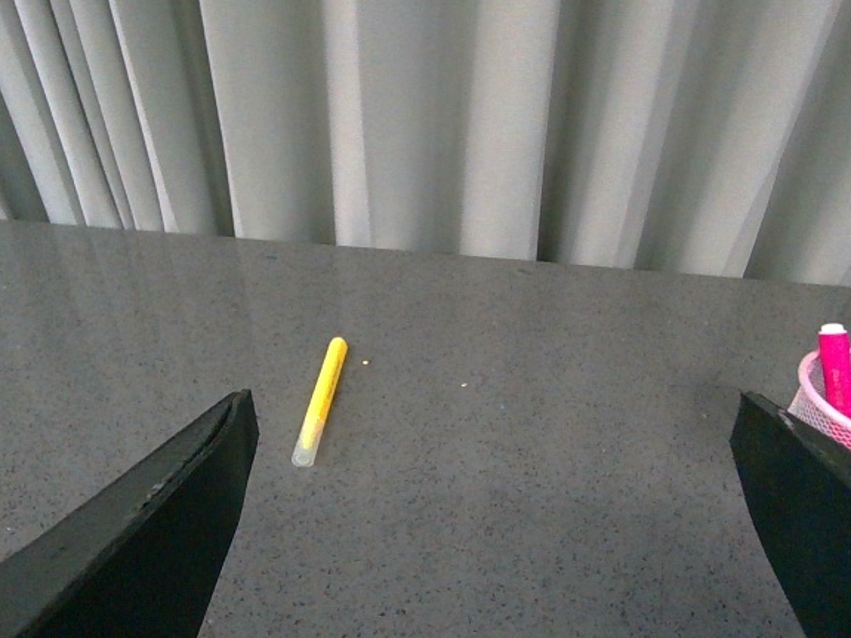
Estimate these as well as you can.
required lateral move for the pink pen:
right
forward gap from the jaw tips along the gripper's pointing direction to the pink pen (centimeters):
21.7
